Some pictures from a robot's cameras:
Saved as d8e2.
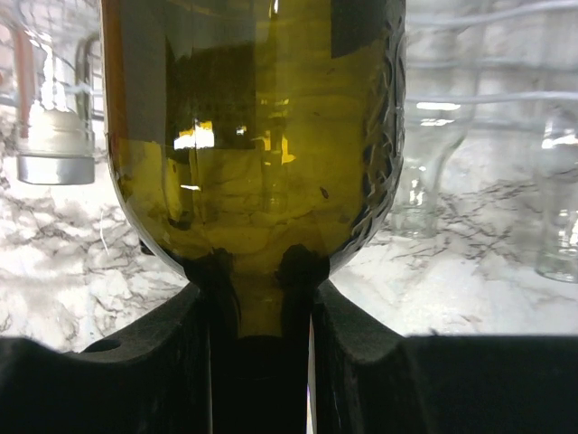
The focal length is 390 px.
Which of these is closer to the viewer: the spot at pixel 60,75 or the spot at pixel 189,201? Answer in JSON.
{"result": "spot at pixel 189,201"}

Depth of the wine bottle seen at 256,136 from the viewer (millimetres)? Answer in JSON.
{"result_mm": 87}

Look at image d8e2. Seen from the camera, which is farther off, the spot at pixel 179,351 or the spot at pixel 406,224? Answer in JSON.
{"result": "spot at pixel 406,224"}

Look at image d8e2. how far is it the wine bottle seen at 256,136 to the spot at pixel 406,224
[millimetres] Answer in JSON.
{"result_mm": 239}

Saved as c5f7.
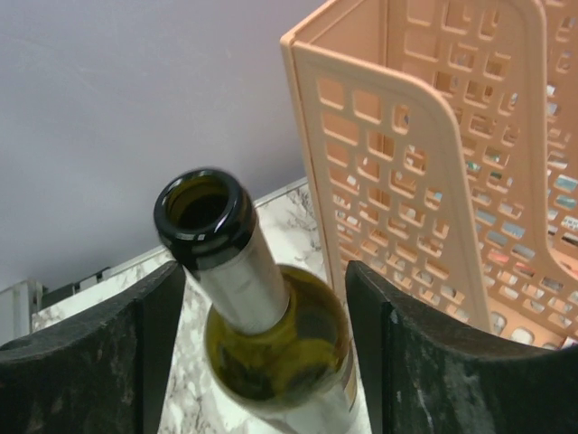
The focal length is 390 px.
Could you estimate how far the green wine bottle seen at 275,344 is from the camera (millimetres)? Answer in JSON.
{"result_mm": 160}

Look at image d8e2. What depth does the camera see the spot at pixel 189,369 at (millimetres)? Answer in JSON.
{"result_mm": 90}

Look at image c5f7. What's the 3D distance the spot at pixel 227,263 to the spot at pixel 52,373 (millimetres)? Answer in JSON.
{"result_mm": 55}

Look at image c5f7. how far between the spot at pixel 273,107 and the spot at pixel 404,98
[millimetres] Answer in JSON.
{"result_mm": 292}

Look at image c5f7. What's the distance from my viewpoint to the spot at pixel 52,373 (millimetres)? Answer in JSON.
{"result_mm": 62}

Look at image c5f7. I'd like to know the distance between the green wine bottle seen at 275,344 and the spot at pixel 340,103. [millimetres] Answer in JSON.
{"result_mm": 114}

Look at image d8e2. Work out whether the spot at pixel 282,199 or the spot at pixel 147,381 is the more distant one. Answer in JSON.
{"result": "spot at pixel 282,199"}

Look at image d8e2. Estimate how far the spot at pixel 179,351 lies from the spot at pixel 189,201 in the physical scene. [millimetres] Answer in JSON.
{"result_mm": 34}

